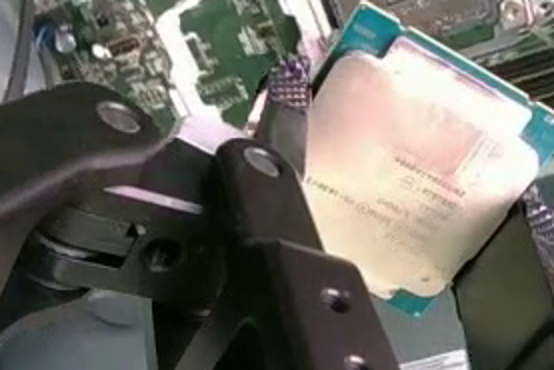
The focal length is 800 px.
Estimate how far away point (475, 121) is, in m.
0.138
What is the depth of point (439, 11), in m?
0.300
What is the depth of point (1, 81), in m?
0.339
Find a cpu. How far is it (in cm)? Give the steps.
Pixel: (427, 153)
Edge pixels: (308, 108), (498, 223)
Apparent size = sqrt((498 - 308)^2 + (223 - 108)^2) = 222 px
Physical size ≈ 4.2 cm
Depth = focal length * physical size / apparent size = 800 * 4.2 / 222 = 15.1 cm
